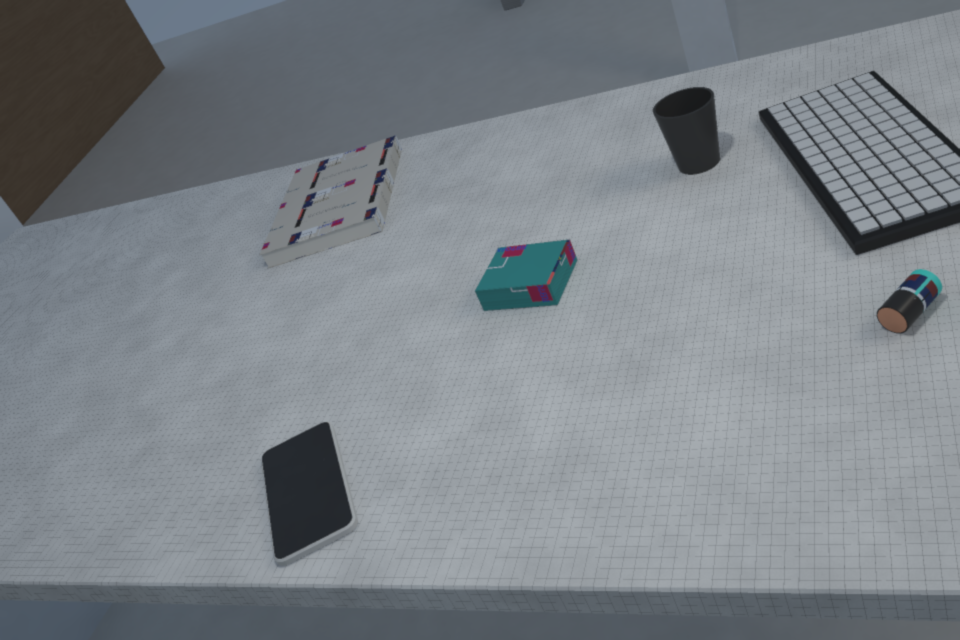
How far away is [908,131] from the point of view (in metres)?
0.890

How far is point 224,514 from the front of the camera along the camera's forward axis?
0.840m

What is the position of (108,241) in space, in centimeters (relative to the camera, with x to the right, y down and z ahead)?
(-61.7, -13.0, 152.9)

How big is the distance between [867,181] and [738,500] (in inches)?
14.82

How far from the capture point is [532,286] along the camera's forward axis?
0.901 m

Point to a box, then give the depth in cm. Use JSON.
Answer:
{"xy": [527, 275], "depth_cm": 91.7}

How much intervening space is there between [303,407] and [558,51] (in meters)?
2.745

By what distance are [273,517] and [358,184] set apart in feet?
1.942

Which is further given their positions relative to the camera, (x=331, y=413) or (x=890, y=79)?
(x=890, y=79)

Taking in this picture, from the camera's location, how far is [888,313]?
2.305 feet

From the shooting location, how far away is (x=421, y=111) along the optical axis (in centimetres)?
344.1

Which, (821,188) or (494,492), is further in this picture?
(821,188)

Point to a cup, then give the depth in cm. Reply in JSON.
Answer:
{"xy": [690, 129], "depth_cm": 96.7}

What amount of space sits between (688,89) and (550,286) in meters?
0.291

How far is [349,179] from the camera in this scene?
1.295 metres

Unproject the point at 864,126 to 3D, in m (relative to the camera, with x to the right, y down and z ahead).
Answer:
(0.387, -0.195, 0.926)

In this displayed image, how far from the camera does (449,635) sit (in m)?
1.500

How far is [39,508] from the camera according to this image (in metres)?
0.963

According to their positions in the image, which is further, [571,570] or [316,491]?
[316,491]
